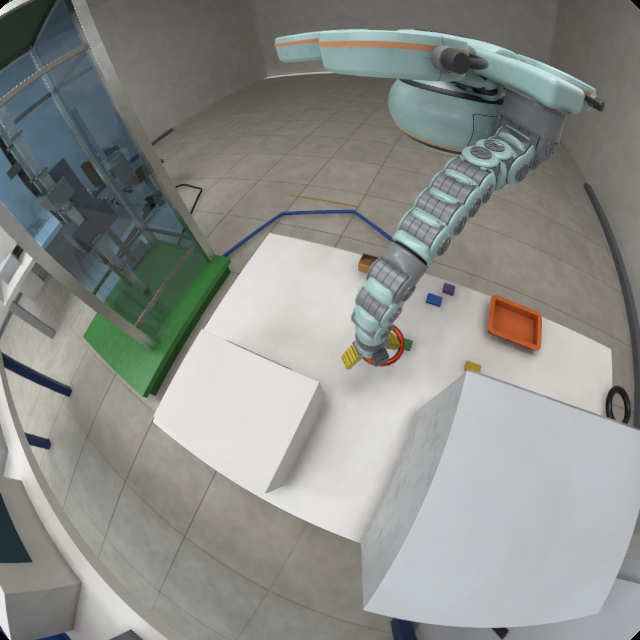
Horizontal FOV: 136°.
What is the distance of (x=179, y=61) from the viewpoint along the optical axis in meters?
3.644

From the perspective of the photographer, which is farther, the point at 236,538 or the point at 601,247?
the point at 601,247

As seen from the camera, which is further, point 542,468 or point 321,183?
point 321,183

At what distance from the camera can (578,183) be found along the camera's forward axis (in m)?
2.229

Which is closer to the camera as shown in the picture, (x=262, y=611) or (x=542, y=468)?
(x=542, y=468)

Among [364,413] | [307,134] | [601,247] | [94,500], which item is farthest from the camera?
[307,134]

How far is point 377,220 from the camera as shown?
6.819ft

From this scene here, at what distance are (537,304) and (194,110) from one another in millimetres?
7910

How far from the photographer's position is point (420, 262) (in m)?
0.383

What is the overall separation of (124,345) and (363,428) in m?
1.866

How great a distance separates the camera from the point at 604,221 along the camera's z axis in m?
1.760

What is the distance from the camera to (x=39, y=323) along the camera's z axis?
6.009 ft

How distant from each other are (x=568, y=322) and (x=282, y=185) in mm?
2872

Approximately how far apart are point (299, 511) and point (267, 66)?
10528mm

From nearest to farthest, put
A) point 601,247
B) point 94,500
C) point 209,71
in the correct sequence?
point 94,500 → point 601,247 → point 209,71

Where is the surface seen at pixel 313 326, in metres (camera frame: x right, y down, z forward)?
(-0.020, 0.020, 0.821)

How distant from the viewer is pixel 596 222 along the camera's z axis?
6.104 ft

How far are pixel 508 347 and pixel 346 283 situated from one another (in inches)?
22.61

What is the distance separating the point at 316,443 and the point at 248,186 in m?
2.724

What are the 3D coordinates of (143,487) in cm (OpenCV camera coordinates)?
(-118.0, 112.0, 128.0)

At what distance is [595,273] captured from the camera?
1569 millimetres

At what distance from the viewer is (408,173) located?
2383 mm

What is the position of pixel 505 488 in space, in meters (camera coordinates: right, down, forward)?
(0.270, 0.245, 0.271)
